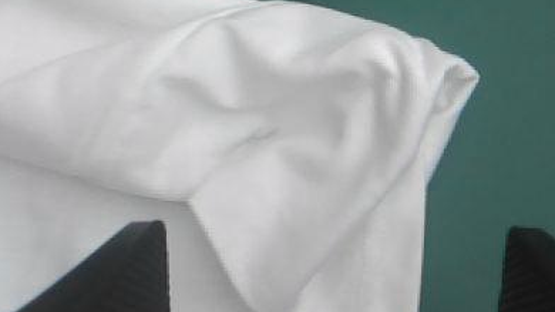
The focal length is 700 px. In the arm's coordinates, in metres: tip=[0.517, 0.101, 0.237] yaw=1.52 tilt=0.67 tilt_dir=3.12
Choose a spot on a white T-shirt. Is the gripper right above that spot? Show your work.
White T-shirt: pixel (70, 93)
Spot straight below the gripper: (334, 296)
Error right in the image ≈ -0.104 m
Error up in the image ≈ 0.074 m
Image right, in the arm's axes = (cos(yaw), sin(yaw)) = (cos(1.52), sin(1.52)) = (0.051, 0.999)
Image up, in the arm's axes = (-sin(yaw), cos(yaw)) = (-0.999, 0.051)
Move = error right * image right + error up * image up = -0.104 * (0.051, 0.999) + 0.074 * (-0.999, 0.051) = (-0.079, -0.100) m
Goal = tip + move = (0.517, 0.101) + (-0.079, -0.100) = (0.438, 0.001) m
Length of the move = sqrt((-0.079)^2 + (-0.100)^2) = 0.127 m
Lined up (within 0.02 m)? 0.127 >= 0.02, so no
